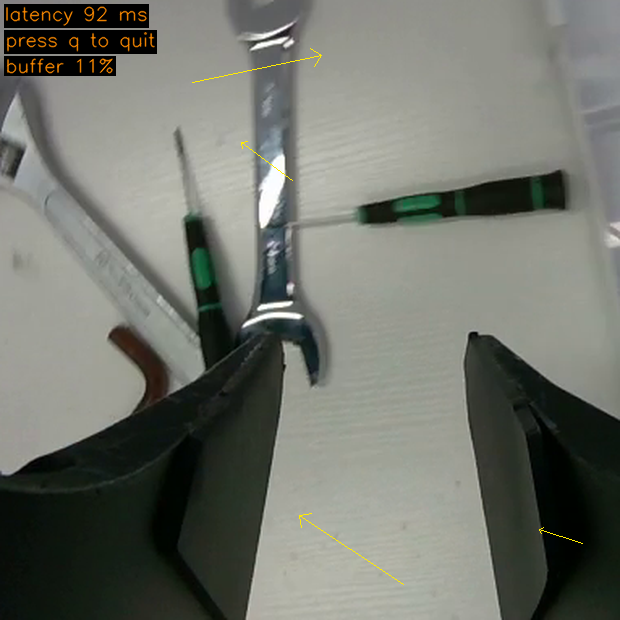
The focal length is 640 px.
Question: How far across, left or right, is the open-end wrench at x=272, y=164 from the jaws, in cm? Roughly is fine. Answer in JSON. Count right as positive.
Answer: {"right_cm": -5}

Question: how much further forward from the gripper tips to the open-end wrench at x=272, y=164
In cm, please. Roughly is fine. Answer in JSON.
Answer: {"estimate_cm": 17}

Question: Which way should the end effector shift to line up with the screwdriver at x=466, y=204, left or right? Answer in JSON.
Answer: {"estimate": "right"}

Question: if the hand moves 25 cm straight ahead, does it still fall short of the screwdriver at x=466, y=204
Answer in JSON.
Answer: {"estimate": false}

